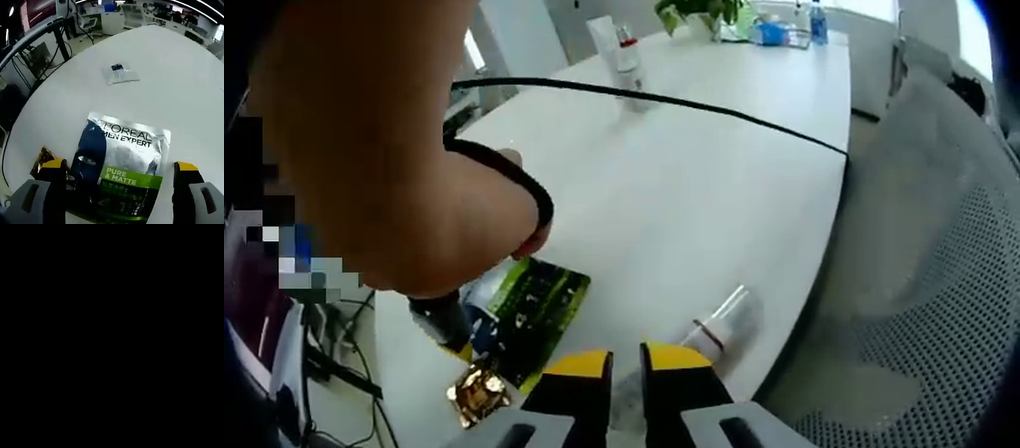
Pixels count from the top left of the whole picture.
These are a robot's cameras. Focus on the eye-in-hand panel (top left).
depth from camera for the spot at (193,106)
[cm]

13.9 centimeters.

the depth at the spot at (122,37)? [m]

0.286 meters.

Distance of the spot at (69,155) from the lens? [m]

0.115 meters.

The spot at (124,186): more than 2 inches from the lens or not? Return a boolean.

True

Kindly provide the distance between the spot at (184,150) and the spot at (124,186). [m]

0.097 meters.

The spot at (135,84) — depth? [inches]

6.5 inches.

